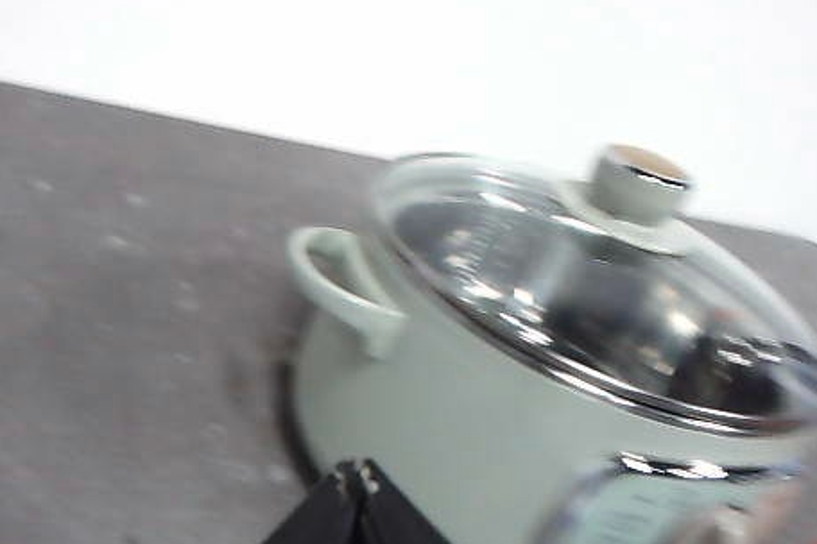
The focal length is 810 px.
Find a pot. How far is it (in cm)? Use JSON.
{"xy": [570, 376], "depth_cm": 30.1}
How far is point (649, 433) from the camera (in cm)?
30.4
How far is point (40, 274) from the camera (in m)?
0.498
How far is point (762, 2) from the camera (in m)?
0.920
